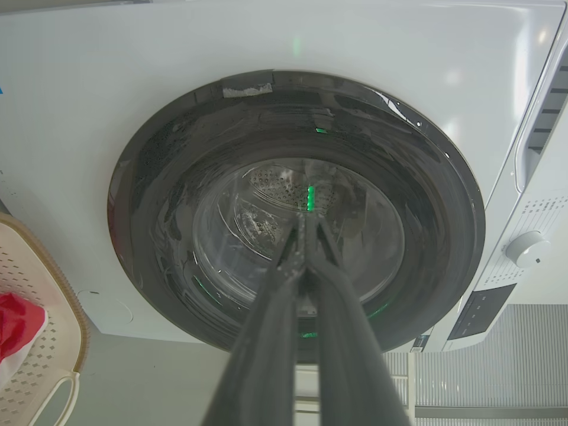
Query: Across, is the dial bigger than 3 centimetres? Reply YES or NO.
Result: YES
